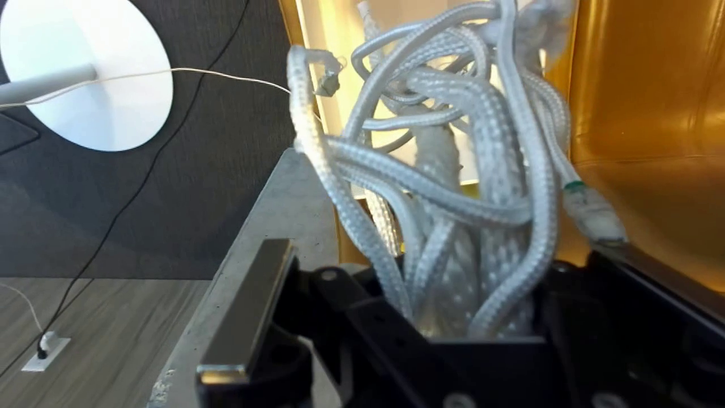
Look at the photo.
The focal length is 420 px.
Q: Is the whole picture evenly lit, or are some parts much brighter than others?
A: It is unevenly lit, with a very bright patch behind the cords and darker areas elsewhere.
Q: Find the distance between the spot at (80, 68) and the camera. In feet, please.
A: 4.4 feet
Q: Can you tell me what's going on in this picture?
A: A black gripper is holding a tangled bundle of pale braided cords over a grey surface and a shiny golden-brown one, with a white disc and a wood-look floor off to the left.
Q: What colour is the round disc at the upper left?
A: White
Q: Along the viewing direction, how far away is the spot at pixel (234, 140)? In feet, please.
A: 4.9 feet
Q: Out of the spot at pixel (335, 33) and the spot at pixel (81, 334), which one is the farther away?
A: the spot at pixel (81, 334)
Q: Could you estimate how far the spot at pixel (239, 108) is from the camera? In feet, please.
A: 4.7 feet
